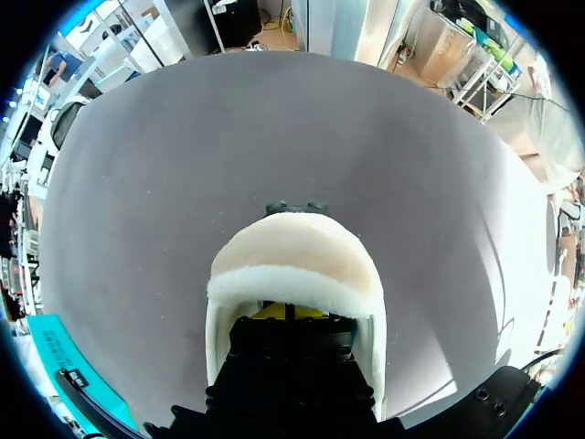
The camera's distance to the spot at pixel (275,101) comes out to 0.182 m.
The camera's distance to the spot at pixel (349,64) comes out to 0.190 m.
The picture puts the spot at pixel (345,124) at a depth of 0.173 m.
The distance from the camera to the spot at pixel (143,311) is 0.156 m.
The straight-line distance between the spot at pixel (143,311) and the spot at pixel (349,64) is 0.406 m.
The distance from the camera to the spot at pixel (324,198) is 0.163 m.
